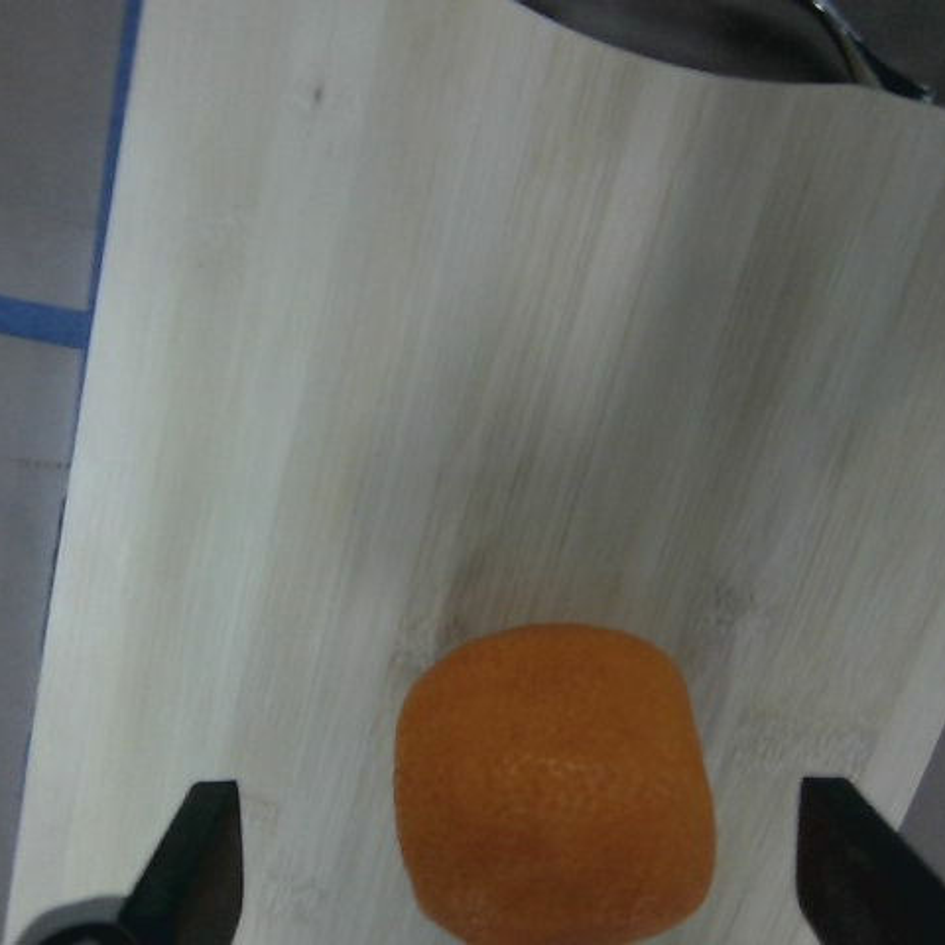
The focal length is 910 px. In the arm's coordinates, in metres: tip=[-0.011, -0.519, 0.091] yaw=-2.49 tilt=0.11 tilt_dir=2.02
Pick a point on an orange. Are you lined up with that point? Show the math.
Orange: at (554, 778)
Where the gripper would land: (504, 720)
Error right in the picture ≈ 0.009 m
Error up in the picture ≈ -0.008 m
Picture right, in the arm's axes = (cos(yaw), sin(yaw)) = (cos(-2.49), sin(-2.49)) = (-0.795, -0.606)
Picture up, in the arm's axes = (-sin(yaw), cos(yaw)) = (0.606, -0.795)
Move = error right × picture right + error up × picture up = 0.009 × (-0.795, -0.606) + (-0.008) × (0.606, -0.795) = (-0.012, 0.001) m
Goal = tip + move = (-0.011, -0.519) + (-0.012, 0.001) = (-0.023, -0.518) m
Length of the move = √((-0.012)² + 0.001²) = 0.012 m
Lined up (within 0.02 m)? 0.012 < 0.02, so yes
